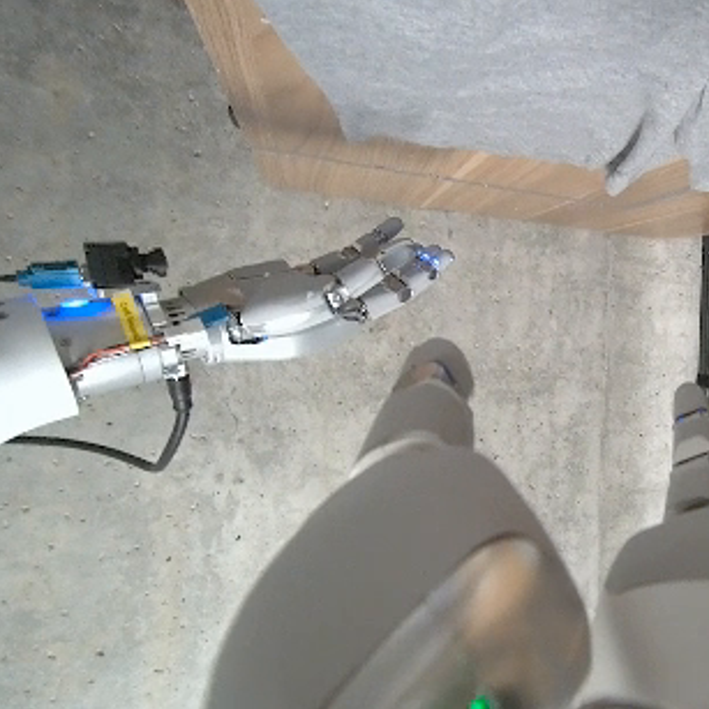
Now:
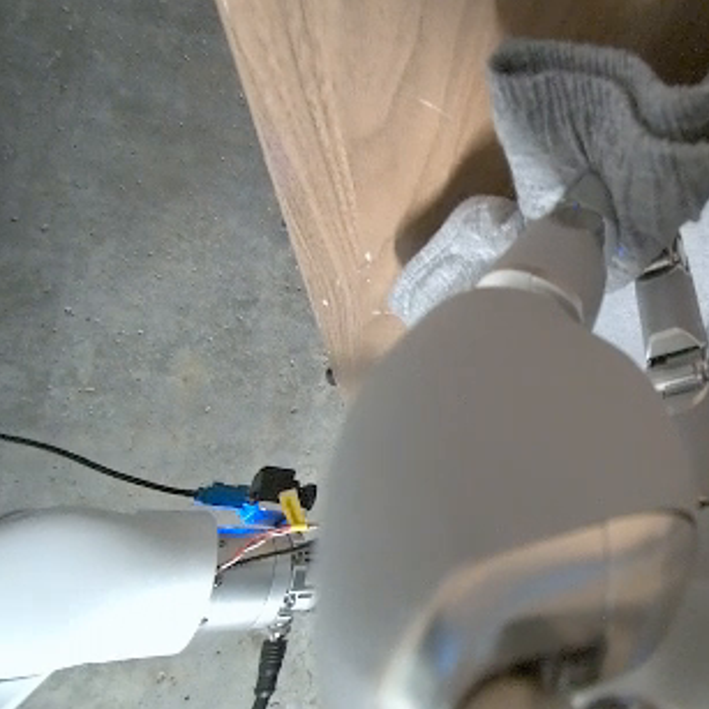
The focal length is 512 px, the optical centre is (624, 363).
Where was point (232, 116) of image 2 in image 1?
out of view
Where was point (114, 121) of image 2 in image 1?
out of view
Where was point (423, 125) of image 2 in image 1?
out of view
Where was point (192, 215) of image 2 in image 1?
out of view
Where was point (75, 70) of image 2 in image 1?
out of view
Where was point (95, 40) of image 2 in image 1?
out of view
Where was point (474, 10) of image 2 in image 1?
out of view
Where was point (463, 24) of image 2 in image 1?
out of view
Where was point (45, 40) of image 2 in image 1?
out of view
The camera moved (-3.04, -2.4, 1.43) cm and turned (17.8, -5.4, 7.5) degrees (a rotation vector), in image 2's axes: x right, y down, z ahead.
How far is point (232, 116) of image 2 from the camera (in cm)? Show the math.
Match in image 1: out of view, so can't triangulate
Depth: about 99.5 cm
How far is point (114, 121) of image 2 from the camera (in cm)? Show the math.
Match in image 1: out of view, so can't triangulate
Depth: about 92.0 cm
